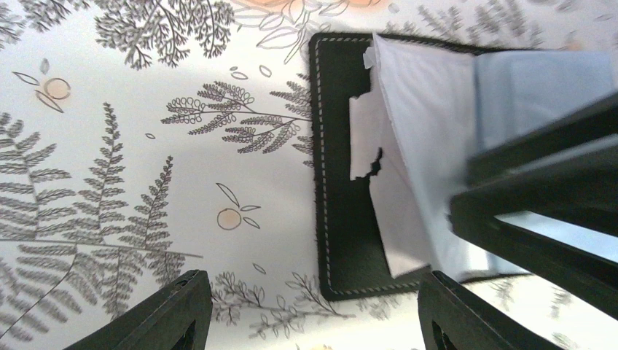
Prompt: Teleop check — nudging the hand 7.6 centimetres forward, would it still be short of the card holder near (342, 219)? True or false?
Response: false

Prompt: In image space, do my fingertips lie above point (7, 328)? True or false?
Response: True.

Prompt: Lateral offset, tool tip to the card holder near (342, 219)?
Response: I'd say 1.1 centimetres right.

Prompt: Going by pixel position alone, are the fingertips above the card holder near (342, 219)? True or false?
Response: False.

